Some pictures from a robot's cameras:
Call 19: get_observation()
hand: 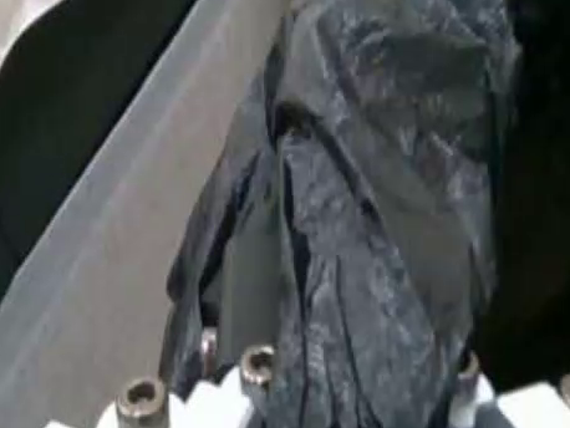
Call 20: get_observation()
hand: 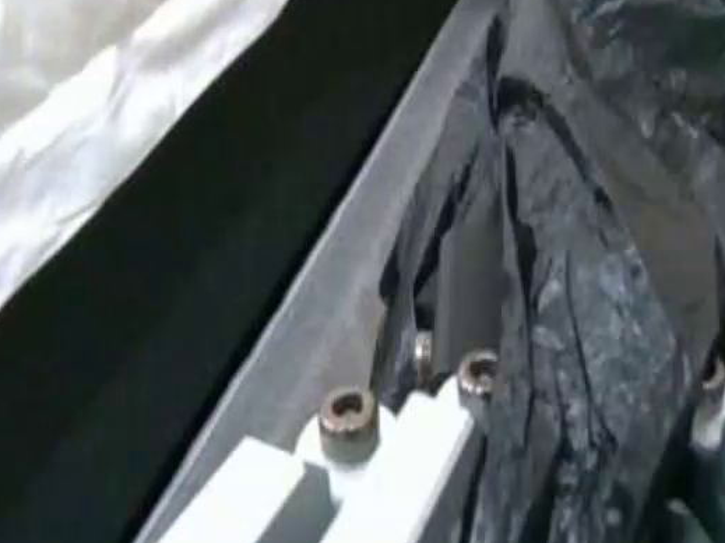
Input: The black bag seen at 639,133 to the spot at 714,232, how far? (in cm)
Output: 1.6 cm
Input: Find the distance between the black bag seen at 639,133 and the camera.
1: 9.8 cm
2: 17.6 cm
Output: 1: 9.8 cm
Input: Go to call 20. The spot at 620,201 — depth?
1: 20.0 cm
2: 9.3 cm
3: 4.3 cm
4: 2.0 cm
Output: 2: 9.3 cm
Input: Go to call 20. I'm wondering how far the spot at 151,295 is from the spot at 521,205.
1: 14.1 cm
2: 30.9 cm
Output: 2: 30.9 cm
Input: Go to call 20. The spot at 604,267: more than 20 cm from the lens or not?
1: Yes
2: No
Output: 2: No
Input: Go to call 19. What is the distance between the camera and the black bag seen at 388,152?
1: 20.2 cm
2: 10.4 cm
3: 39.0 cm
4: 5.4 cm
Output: 2: 10.4 cm
